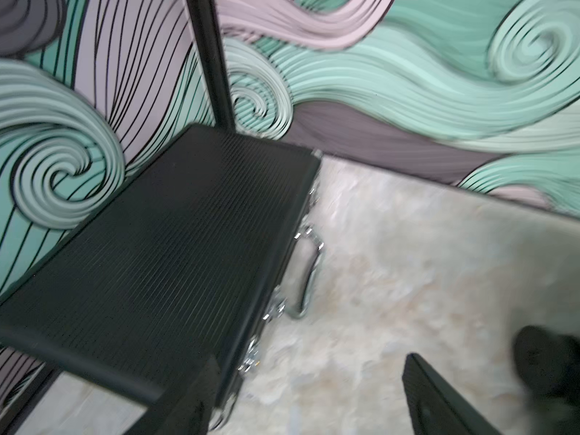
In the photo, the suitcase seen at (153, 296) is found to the left of the gripper.
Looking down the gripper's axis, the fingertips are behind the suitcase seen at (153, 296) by 0.091 m.
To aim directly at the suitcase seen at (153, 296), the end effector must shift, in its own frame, down.
